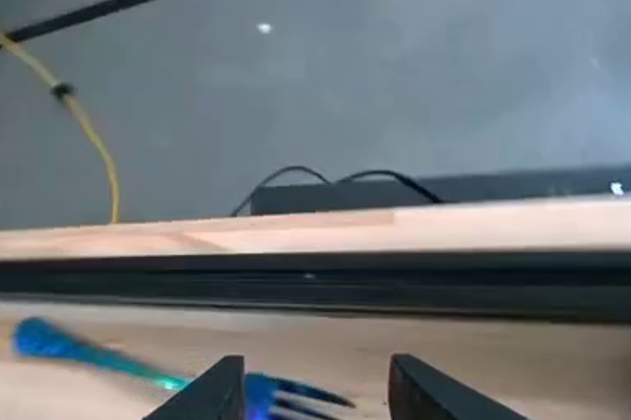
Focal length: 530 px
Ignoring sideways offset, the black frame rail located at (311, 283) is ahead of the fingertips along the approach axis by 9 cm.
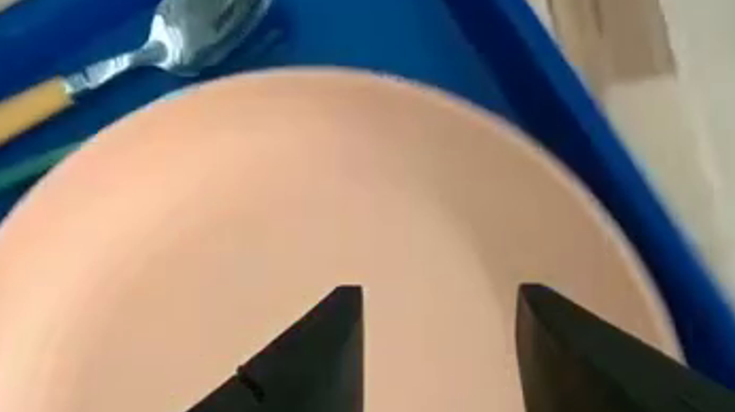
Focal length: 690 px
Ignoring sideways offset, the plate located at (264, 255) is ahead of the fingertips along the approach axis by 14 cm.
